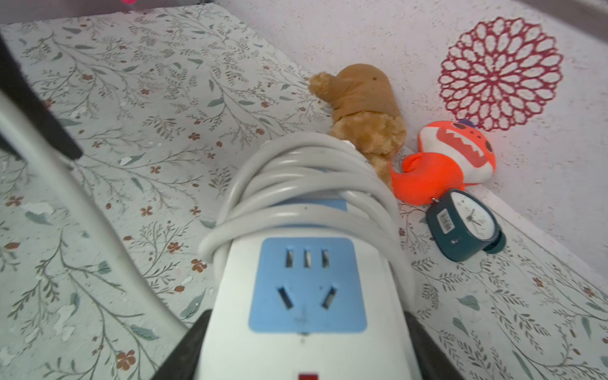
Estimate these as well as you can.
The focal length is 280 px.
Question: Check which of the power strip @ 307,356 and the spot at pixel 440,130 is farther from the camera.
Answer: the spot at pixel 440,130

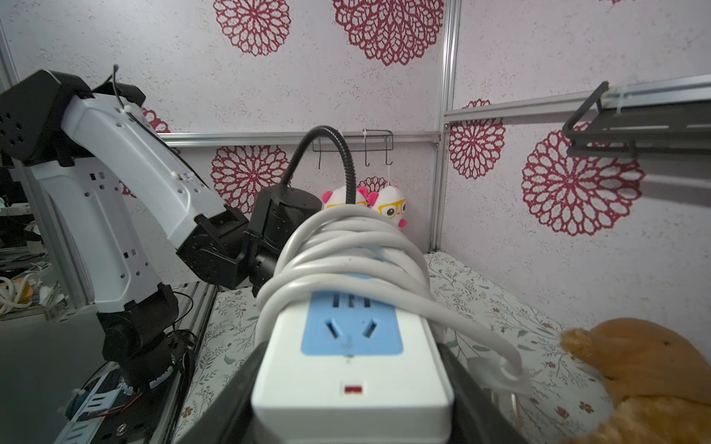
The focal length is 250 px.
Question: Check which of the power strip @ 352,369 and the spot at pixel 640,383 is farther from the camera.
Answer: the spot at pixel 640,383

